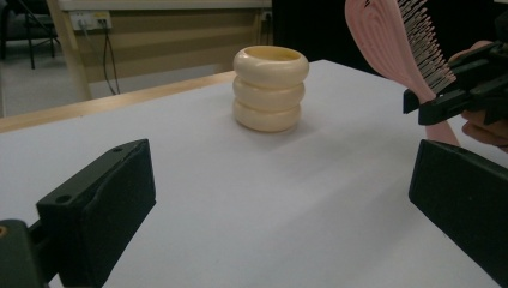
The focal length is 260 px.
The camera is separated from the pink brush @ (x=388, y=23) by 19.3 centimeters.
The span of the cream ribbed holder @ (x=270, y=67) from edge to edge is 9.8 centimeters.
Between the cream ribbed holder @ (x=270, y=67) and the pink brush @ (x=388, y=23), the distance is 14.6 centimeters.
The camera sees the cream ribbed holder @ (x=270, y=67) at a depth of 31.5 centimeters.
